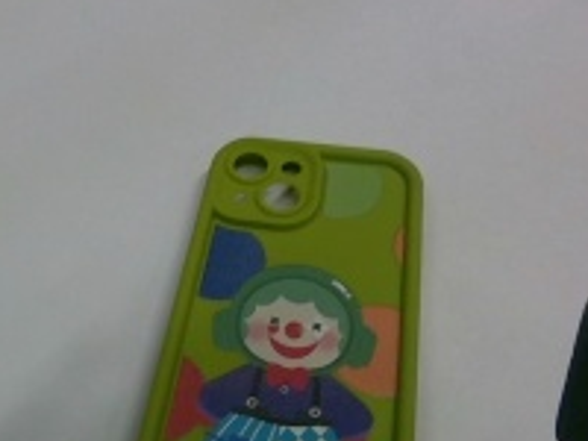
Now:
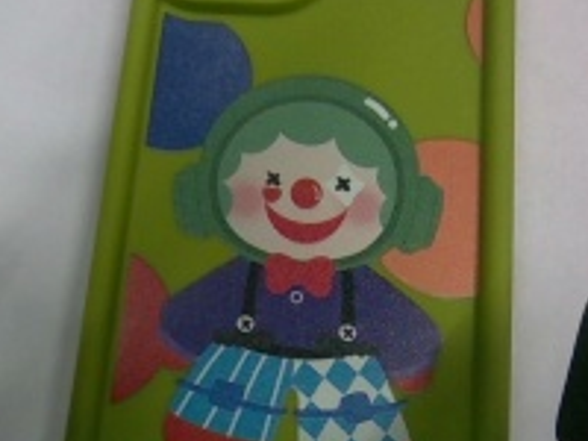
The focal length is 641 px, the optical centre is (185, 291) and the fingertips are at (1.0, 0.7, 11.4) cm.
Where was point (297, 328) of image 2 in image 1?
[283, 407]
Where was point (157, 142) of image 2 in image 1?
[205, 294]
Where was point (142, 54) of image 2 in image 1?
[200, 245]
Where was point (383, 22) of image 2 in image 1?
[345, 240]
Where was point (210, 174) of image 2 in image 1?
[236, 315]
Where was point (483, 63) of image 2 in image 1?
[403, 267]
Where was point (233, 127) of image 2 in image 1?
[252, 290]
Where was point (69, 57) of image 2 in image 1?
[152, 245]
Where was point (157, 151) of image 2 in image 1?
[205, 299]
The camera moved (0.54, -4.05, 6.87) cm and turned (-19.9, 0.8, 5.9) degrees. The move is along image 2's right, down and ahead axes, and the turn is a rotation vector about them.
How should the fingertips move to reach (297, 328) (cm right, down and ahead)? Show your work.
Match in image 1: (283, 407)
Lens distortion: small
Without the rotation = (283, 407) rotated by (19.9, -0.8, -5.9) degrees = (274, 172)
Disparity in y = 172 - 328 = -156 px
Pixels from centre = 172 - 291 = -119 px
Depth = (focal length · move down - pixels from centre · move ahead) / disparity = (641 · (-4.05) - (-119) · 6.87) / (-156) = (-2596.05 - (-817.53)) / (-156) = -1778.52 / (-156) = 11.4 cm
Right of the camera = (x - centre x) · depth / focal length = (297 - 185) · 11.4 / 641 = 2.0 cm
Down from the camera = (y - centre y) · depth / focal length = (328 - 291) · 11.4 / 641 = 0.7 cm
Offset = (right, down, depth) - fingertips = (2.0, 0.7, 11.4) - (1.0, 0.7, 11.4) = (1.0, 0.0, 0.0) cm
Between the fingers? yes
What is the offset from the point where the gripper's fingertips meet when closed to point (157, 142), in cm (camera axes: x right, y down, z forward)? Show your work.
Match in image 1: (205, 294)
Lens distortion: small
Without the rotation = (205, 294) rotated by (19.9, -0.8, -5.9) degrees = (185, 61)
Disparity in y = 61 - 142 = -81 px
Pixels from centre = 61 - 291 = -230 px
Depth = (focal length · move down - pixels from centre · move ahead) / disparity = (641 · (-4.05) - (-230) · 6.87) / (-81) = (-2596.05 - (-1580.1)) / (-81) = -1015.95 / (-81) = 12.5 cm
Right of the camera = (x - centre x) · depth / focal length = (157 - 185) · 12.5 / 641 = -0.5 cm
Down from the camera = (y - centre y) · depth / focal length = (142 - 291) · 12.5 / 641 = -2.9 cm
Offset = (right, down, depth) - fingertips = (-0.5, -2.9, 12.5) - (1.0, 0.7, 11.4) = (-1.5, -3.6, 1.1) cm
Between the fingers? no
